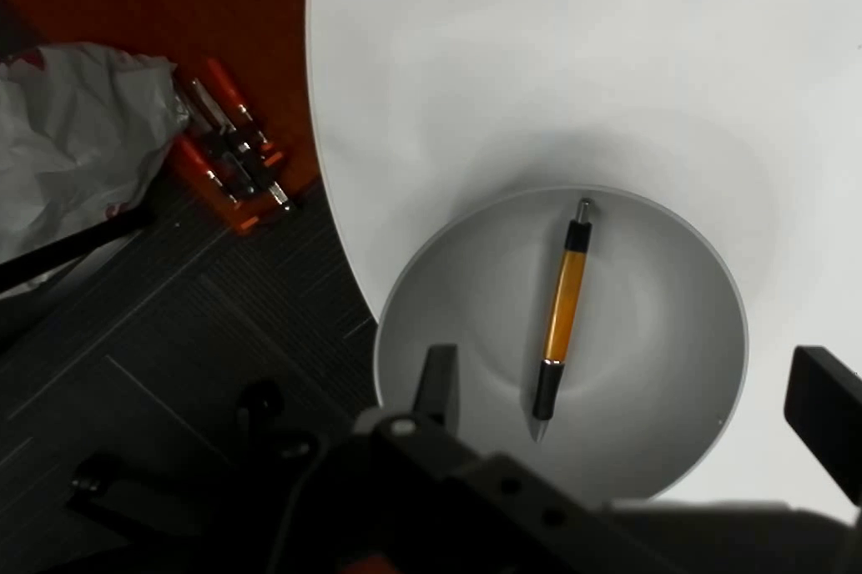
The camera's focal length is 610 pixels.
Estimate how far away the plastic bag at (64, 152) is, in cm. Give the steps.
Real size ≈ 22.2 cm
Opposite edges: (34, 64), (90, 226)
Size in the image = √((90 − 34)² + (226 − 64)²) = 171 px
Depth = focal length × real size ÷ size in the image = 610 × 22.2 ÷ 171 = 79.2 cm
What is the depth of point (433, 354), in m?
0.149
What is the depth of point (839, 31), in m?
0.295
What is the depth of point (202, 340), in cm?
109.6
